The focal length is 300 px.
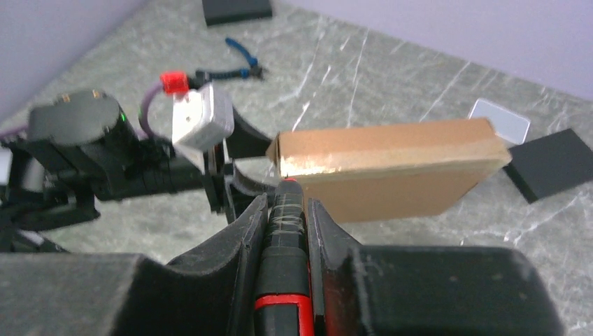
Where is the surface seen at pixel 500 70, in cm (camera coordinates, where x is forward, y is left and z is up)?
(66.8, -44.1, 21.4)

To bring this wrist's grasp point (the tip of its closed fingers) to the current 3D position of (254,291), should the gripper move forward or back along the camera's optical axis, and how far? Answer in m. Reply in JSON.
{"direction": "back", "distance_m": 0.057}

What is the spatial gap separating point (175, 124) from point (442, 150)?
27.9cm

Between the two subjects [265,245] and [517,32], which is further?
[517,32]

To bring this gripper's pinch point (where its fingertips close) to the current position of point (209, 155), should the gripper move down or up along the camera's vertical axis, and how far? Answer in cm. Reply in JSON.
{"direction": "up", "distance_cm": 2.9}

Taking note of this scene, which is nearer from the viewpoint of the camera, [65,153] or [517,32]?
[65,153]

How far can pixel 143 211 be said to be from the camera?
496 millimetres

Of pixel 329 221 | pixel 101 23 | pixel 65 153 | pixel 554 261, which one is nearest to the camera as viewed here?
pixel 329 221

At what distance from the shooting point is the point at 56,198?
0.27m

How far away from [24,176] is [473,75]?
76.0cm

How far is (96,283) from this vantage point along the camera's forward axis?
0.03 meters

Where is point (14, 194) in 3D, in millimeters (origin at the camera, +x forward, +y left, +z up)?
(248, 237, -23)

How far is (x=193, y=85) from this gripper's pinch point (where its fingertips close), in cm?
15.6

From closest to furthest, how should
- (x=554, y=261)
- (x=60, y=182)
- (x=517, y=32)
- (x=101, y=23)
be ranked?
(x=60, y=182)
(x=554, y=261)
(x=517, y=32)
(x=101, y=23)

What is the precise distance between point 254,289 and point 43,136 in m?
0.23

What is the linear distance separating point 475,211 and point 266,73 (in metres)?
0.48

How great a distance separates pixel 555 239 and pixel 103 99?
64.4 centimetres

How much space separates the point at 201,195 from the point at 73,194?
241 millimetres

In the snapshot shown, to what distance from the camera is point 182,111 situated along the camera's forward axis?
0.794 ft

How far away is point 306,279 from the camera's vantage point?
0.10 m

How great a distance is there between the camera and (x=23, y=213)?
10.44 inches

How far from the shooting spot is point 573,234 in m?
0.49

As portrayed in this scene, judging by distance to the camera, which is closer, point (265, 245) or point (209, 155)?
point (265, 245)

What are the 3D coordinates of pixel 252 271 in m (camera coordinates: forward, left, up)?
(0.095, 0.015, -0.033)

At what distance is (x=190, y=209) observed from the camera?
49.9 cm

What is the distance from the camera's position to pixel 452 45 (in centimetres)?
67.5

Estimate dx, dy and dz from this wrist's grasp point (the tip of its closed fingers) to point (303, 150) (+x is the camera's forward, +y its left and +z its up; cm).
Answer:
(19.2, -0.7, 3.6)
